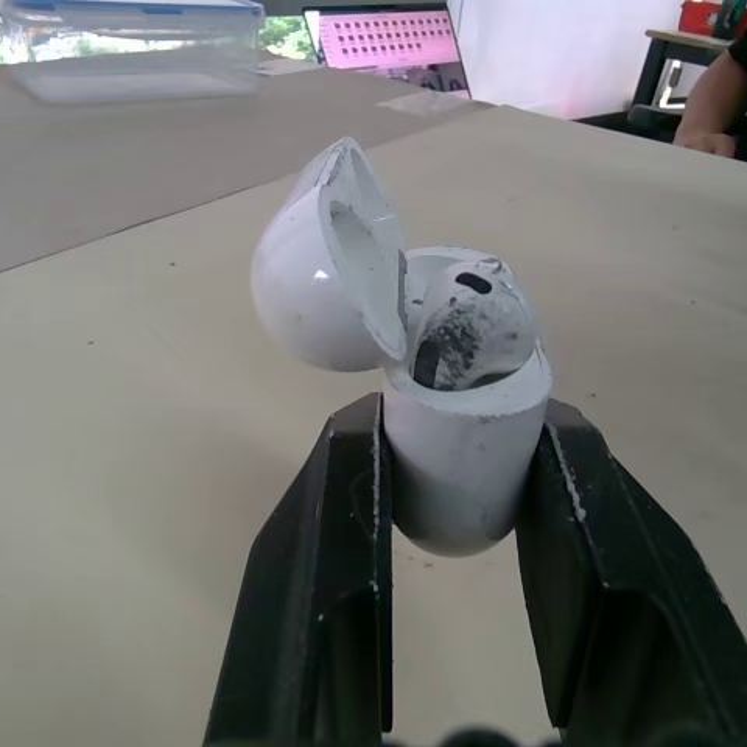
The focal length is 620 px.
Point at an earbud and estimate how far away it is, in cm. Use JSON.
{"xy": [476, 335], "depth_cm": 6.9}
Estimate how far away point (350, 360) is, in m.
0.07
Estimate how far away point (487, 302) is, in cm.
6.9
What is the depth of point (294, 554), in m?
0.06
